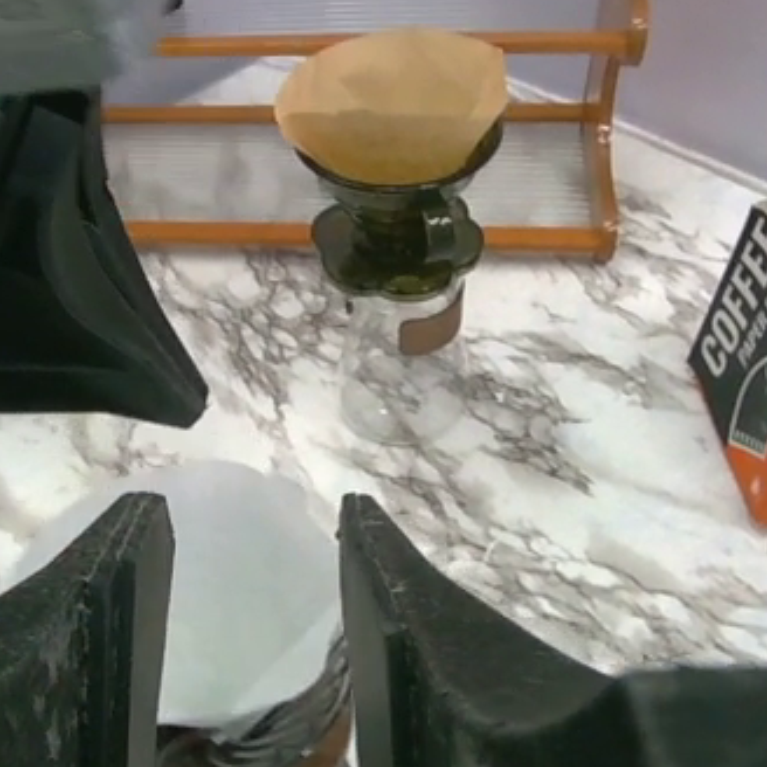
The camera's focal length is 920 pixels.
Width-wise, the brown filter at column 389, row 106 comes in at 11 centimetres.
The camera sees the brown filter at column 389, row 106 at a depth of 43 centimetres.
